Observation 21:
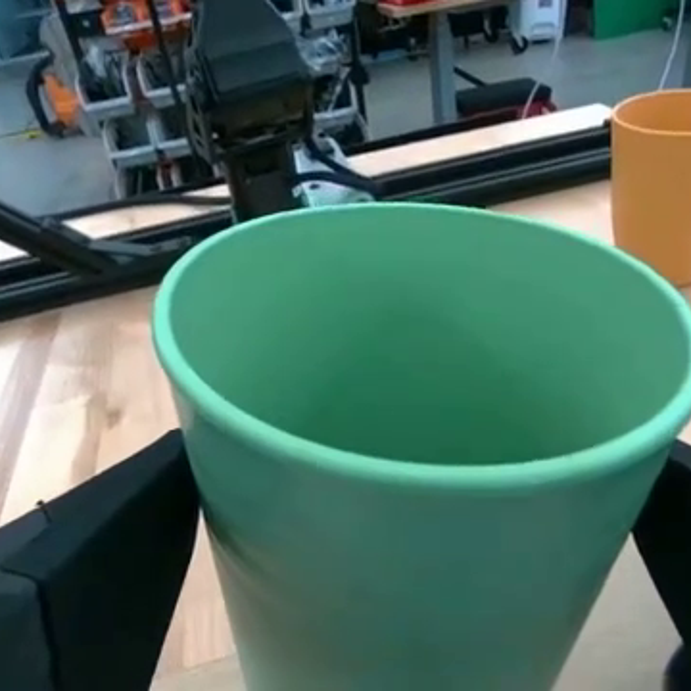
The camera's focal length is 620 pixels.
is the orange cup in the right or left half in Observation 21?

Right.

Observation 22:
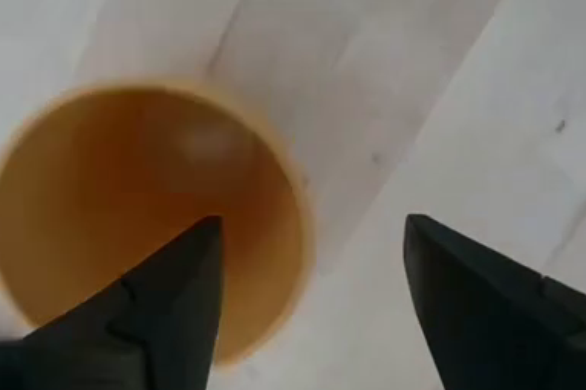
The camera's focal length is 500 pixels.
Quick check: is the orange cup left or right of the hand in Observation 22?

Left.

